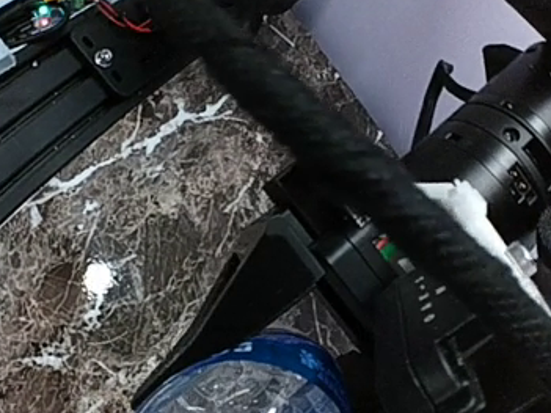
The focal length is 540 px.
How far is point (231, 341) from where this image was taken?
0.150 m

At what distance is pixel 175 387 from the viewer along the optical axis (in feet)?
0.402

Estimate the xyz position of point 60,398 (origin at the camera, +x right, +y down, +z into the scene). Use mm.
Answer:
(-133, 119, 302)

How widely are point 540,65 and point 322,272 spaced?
116 millimetres

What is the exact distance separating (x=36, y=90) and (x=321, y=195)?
0.898ft

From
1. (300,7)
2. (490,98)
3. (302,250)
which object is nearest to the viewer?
(302,250)

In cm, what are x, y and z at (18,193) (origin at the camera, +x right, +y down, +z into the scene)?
(-16.5, -1.0, 31.9)

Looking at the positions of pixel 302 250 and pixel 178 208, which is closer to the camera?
pixel 302 250

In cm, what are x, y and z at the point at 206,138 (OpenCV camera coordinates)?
(-5.6, -5.6, 43.7)

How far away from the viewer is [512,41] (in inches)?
20.07

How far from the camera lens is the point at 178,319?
0.374 metres

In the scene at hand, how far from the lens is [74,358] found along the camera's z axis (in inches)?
12.43

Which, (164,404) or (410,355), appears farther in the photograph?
(164,404)

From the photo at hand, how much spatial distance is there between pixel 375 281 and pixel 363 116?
18.85 inches

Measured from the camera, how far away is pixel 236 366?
122 millimetres

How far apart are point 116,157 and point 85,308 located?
112mm

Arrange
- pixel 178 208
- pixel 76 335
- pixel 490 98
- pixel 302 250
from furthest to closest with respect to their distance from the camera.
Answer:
pixel 178 208
pixel 76 335
pixel 490 98
pixel 302 250

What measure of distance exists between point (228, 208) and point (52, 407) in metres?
0.208

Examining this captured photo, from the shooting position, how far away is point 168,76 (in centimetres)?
42.8

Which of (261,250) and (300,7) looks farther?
(300,7)

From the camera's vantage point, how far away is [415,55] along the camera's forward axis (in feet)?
1.887

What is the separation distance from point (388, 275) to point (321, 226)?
23 mm

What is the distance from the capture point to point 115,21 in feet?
1.288
